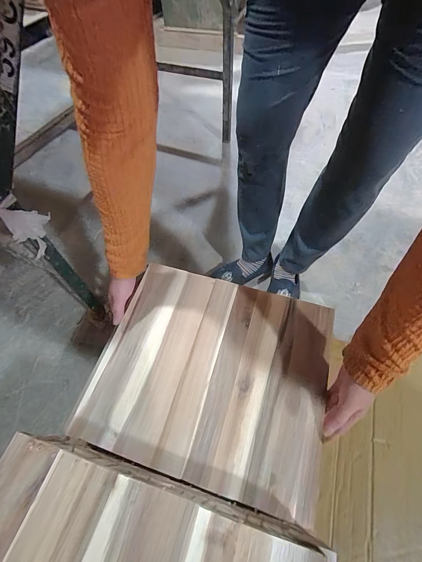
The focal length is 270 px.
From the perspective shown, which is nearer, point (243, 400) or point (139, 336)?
point (243, 400)

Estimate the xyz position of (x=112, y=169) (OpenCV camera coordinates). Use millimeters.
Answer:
(-121, -138, 336)

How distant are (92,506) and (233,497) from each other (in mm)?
195

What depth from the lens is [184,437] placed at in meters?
0.437

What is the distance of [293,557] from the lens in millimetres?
290

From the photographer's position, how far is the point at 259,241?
2.469ft

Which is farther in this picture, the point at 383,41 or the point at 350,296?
the point at 350,296

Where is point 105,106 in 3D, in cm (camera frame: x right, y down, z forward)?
(-10.5, -17.4, 27.0)

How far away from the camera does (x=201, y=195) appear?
108.7cm

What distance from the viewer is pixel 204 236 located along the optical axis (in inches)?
37.84

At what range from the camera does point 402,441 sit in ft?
1.694

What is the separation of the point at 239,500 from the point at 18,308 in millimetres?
789

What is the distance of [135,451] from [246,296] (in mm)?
331

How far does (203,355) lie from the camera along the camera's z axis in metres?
0.503

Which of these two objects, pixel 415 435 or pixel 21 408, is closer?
pixel 415 435

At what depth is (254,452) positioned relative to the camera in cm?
42.6

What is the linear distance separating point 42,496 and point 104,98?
1.458 ft

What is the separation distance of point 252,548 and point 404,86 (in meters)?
0.621

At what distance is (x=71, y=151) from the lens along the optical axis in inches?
49.41

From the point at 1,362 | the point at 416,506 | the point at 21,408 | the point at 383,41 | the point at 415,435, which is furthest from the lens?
the point at 1,362

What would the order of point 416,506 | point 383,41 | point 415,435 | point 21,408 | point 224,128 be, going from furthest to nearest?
point 224,128 → point 21,408 → point 415,435 → point 416,506 → point 383,41

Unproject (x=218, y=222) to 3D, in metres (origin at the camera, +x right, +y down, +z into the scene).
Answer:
(0.029, -0.218, 1.021)

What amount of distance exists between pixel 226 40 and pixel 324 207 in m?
0.778
